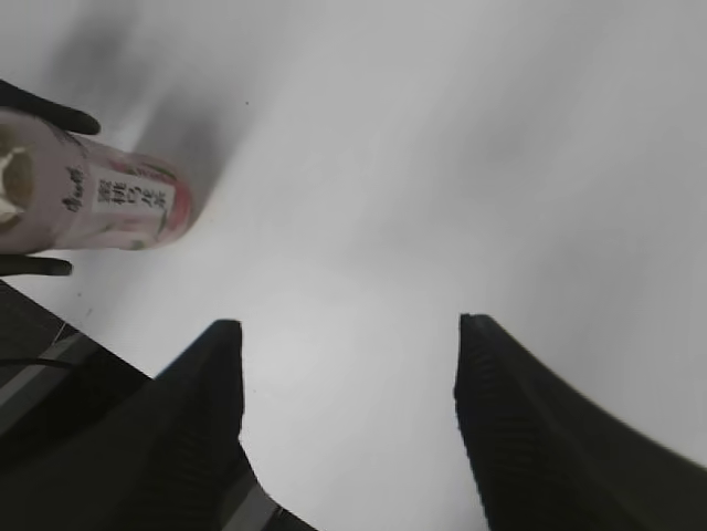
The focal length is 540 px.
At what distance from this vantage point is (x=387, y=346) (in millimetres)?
387

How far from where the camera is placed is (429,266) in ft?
1.255

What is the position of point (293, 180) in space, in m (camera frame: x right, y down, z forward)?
(-0.045, -0.046, 0.390)

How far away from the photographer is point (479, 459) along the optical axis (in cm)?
10.5

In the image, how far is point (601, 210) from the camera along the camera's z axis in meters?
0.371

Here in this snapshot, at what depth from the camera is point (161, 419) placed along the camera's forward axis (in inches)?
3.11

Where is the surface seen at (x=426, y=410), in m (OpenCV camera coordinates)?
(0.050, 0.118, 0.385)

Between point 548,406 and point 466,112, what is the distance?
12.63 inches

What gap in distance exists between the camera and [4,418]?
707 mm

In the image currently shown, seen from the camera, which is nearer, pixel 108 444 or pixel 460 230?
pixel 108 444

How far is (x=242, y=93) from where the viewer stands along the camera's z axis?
39.2cm

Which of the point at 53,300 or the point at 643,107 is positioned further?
the point at 53,300

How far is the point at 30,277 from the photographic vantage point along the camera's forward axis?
409 mm

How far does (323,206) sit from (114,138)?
0.162 metres

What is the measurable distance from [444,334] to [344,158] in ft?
0.471

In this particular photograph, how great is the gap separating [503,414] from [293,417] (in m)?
0.326

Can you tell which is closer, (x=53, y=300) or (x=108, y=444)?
(x=108, y=444)

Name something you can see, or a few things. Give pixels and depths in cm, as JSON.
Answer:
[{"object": "bottle", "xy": [95, 195], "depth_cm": 26.4}]
